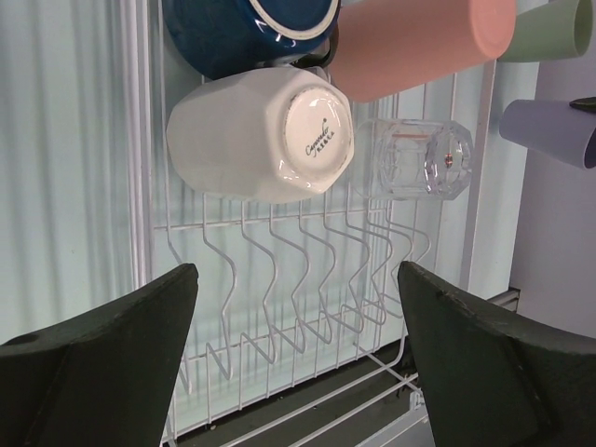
Operator: To head to the white mug at pixel <251, 130>, should the blue mug at pixel <233, 33> move down or up in the image?
Robot: Down
Operator: In this photo, is the gripper on the right or the left side of the blue mug at pixel <233, 33>?
Robot: Right
Operator: Answer left or right: which side of the white mug at pixel <251, 130> is the hand on in the photo?
Robot: Right
